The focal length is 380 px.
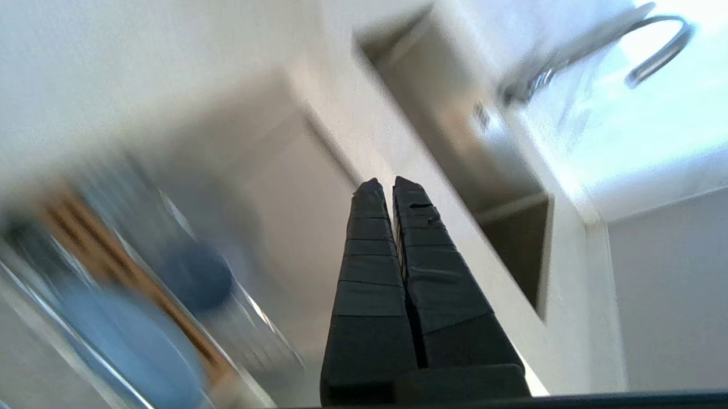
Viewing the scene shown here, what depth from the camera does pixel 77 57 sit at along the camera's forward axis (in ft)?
0.699

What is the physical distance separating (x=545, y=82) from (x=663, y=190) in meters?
0.369

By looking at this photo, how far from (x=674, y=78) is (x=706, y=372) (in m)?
0.536

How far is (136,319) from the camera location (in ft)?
1.511

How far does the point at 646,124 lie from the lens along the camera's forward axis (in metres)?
0.801

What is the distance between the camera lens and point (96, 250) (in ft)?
1.478

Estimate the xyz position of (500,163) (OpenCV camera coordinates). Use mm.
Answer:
(324, -97, 898)

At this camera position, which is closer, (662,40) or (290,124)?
(290,124)

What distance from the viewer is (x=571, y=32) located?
767 mm

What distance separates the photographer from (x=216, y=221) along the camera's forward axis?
2.152ft

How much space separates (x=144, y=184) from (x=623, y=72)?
35.59 inches

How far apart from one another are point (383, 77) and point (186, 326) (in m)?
0.687

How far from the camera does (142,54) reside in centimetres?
24.5

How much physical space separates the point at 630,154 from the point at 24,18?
101.4cm

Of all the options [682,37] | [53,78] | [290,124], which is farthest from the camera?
[682,37]

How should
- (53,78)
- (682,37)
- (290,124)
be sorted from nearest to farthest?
(53,78) < (290,124) < (682,37)

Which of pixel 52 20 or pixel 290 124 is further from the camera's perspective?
pixel 290 124

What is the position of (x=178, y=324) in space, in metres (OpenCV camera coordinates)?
(-0.242, 0.156, 0.487)

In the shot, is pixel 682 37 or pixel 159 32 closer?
pixel 159 32

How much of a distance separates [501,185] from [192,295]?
722mm

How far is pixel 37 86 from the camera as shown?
0.635 ft

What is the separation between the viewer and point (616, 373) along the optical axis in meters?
0.612

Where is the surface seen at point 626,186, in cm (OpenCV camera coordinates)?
(62.2, -4.3, 89.4)
